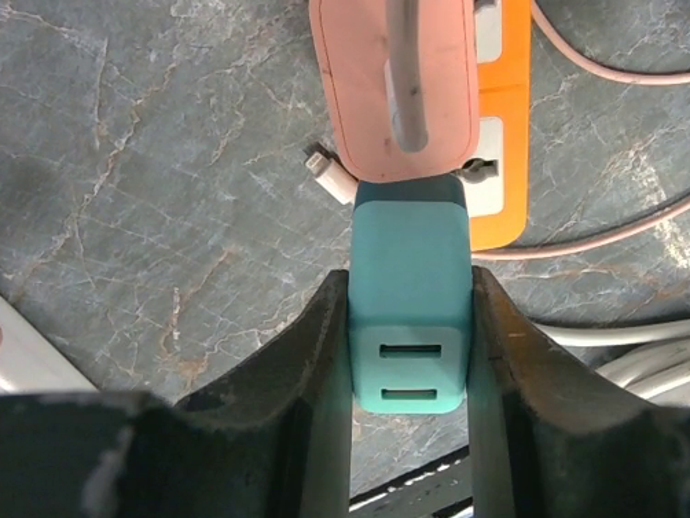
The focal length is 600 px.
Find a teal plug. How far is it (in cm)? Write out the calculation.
Location: (408, 286)
Opposite edges: (348, 294), (470, 294)
Size in pixels = 470 - 348 = 122 px
Real size ≈ 2.5 cm
Depth = focal length · real size / size in pixels = 600 · 2.5 / 122 = 12.3 cm
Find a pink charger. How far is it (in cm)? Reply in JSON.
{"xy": [348, 0], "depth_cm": 9.5}
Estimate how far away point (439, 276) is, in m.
0.12
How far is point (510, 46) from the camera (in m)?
0.15
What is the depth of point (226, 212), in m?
0.20
